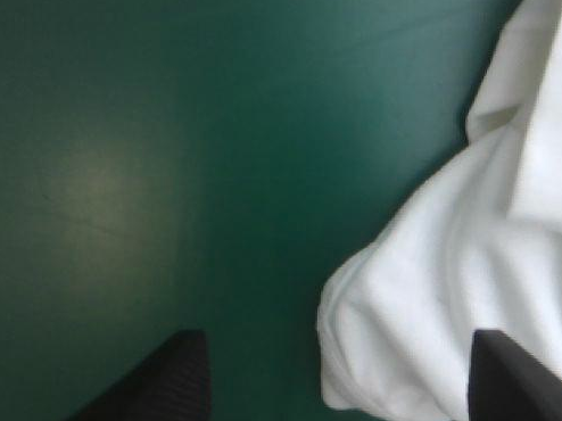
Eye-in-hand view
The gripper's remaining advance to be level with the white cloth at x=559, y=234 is 59 mm.
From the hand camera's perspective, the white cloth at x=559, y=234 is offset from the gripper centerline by 7 mm up.
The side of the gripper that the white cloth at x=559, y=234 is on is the right.
